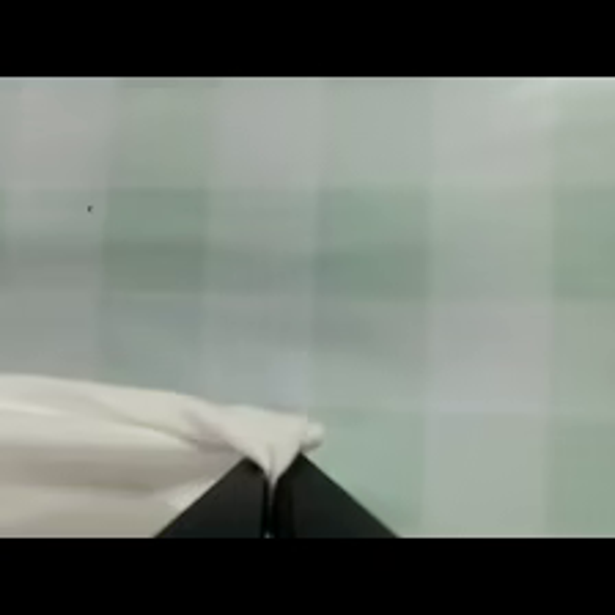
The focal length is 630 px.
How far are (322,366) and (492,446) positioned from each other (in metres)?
0.063

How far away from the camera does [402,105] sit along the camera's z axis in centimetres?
22.8

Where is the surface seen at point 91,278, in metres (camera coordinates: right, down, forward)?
(-0.066, -0.024, 0.236)

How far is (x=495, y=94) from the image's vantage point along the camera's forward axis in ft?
0.733

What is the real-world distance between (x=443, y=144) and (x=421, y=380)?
8.5 centimetres

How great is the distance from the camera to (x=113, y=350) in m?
0.231

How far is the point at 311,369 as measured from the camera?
22.1 centimetres

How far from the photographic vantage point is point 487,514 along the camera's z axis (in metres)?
0.208

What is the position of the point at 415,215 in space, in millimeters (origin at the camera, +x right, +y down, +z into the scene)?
(53, -45, 223)

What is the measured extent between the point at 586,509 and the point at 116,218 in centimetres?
19.2

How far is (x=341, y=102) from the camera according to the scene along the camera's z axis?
0.760 feet

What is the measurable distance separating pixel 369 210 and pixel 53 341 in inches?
4.96

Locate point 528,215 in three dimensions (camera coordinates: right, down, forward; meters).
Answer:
(0.090, -0.044, 0.218)

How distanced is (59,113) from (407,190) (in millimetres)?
138

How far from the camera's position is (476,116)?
224mm

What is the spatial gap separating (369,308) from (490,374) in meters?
0.046

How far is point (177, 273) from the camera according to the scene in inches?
9.16

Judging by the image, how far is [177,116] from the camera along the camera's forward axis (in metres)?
0.240
